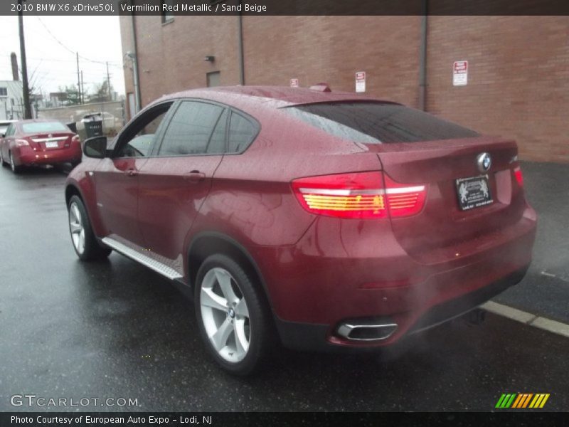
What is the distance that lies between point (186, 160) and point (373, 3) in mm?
9788

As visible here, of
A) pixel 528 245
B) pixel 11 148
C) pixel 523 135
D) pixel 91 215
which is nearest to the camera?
pixel 528 245

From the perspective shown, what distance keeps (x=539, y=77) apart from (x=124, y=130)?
7523mm

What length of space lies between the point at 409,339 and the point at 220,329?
1094 mm

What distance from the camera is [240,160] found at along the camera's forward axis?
2.80 meters

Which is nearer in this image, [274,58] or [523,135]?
[523,135]

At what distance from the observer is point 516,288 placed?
4.10 metres

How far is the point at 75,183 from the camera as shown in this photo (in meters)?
4.95

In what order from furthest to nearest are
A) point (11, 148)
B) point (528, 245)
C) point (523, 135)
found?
point (11, 148)
point (523, 135)
point (528, 245)

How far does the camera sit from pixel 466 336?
3332mm

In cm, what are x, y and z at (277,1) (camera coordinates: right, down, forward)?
(-22, -617, 1469)

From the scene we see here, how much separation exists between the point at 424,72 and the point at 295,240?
9329 millimetres

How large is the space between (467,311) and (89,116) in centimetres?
2523

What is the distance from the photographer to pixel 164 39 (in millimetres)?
20812

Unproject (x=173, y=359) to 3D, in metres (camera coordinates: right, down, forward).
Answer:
(-0.68, 0.90, 3.10)

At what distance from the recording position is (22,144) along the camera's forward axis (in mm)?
13203

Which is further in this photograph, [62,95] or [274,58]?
[62,95]

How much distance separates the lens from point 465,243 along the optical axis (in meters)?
2.57

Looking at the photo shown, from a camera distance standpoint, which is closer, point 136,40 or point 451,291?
point 451,291

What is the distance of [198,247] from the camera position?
3025mm

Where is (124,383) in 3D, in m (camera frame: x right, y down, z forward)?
(-0.90, 0.95, 2.82)

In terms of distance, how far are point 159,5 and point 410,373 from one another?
2104cm

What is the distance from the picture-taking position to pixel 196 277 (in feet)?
10.0
